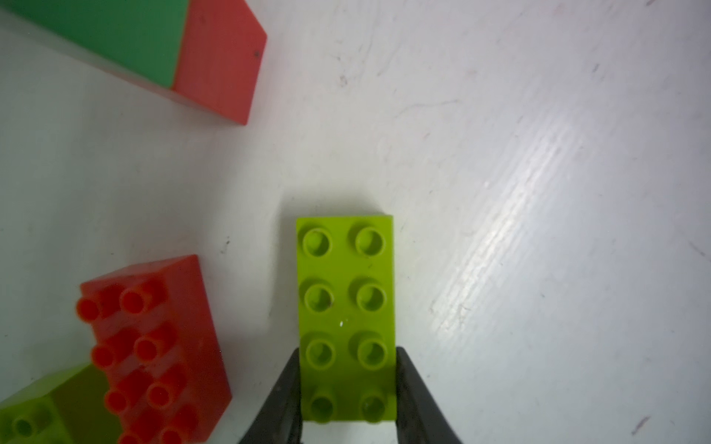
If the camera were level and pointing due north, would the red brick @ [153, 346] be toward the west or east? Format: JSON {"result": "west"}
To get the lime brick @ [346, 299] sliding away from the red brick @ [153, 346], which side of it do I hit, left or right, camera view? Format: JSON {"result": "left"}
